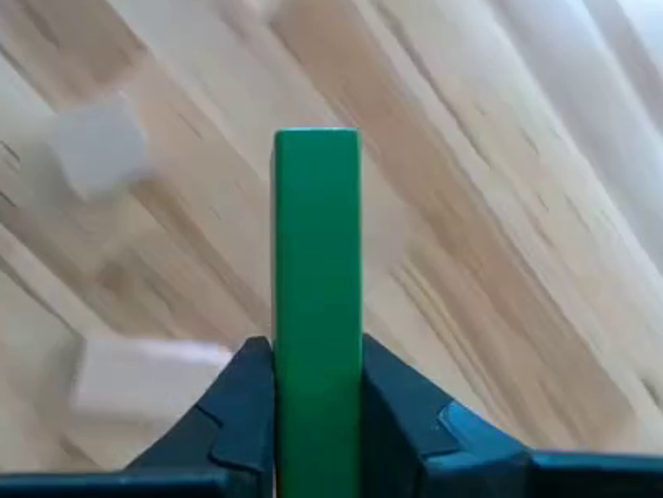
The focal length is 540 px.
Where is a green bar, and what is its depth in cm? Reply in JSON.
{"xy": [314, 250], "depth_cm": 8.2}
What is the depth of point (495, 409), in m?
0.272
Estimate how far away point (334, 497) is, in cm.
8.1
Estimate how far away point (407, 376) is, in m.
0.085
